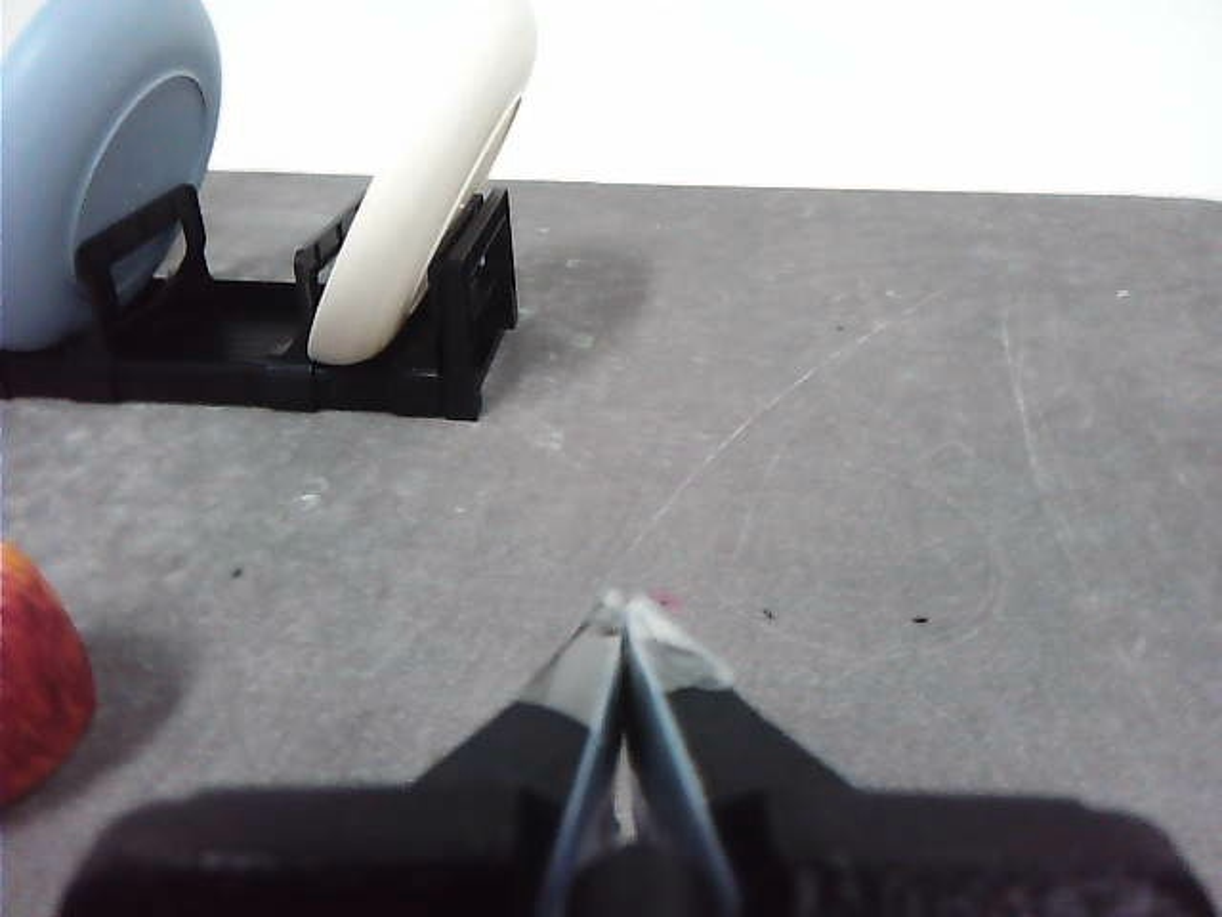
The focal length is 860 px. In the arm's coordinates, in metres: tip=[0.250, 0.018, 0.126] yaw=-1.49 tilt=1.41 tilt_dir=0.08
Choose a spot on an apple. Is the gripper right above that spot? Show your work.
Apple: pixel (35, 671)
Spot straight below the gripper: below the image
Error right in the image ~ -0.154 m
Error up in the image ~ 0.066 m
Image right, in the arm's axes = (cos(yaw), sin(yaw)) = (cos(-1.49), sin(-1.49)) = (0.081, -0.997)
Image up, in the arm's axes = (-sin(yaw), cos(yaw)) = (0.997, 0.081)
Move = error right * image right + error up * image up = -0.154 * (0.081, -0.997) + 0.066 * (0.997, 0.081) = (0.053, 0.159) m
New position = tip + move = (0.250, 0.018) + (0.053, 0.159) = (0.303, 0.177) m
Length of the move = sqrt(0.053**2 + 0.159**2) = 0.168 m
Lined up (within 0.02 m)? 0.168 >= 0.02, so no
